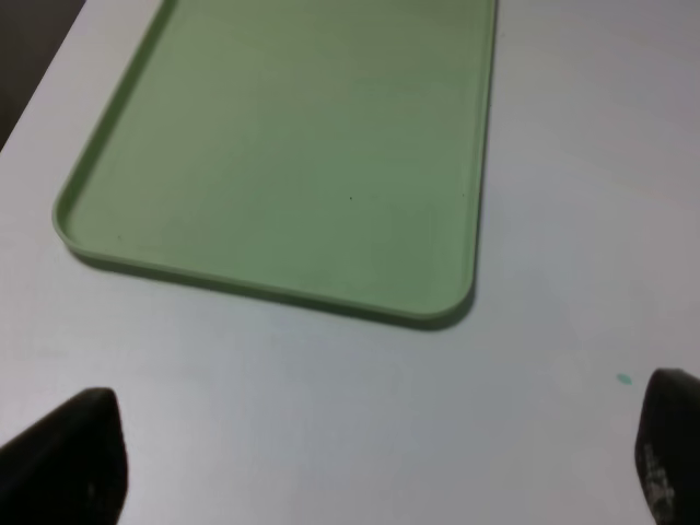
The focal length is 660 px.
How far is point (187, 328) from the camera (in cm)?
38.2
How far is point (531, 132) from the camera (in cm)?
48.8
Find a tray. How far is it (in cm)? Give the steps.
Position in the image: (295, 141)
Edge pixels: (94, 132), (483, 165)
Apparent size = sqrt((483 - 94)^2 + (165 - 132)^2) = 390 px
True size: about 26.4 cm
Depth = focal length * true size / apparent size = 660 * 26.4 / 390 = 44.7 cm
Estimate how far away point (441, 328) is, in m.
0.392
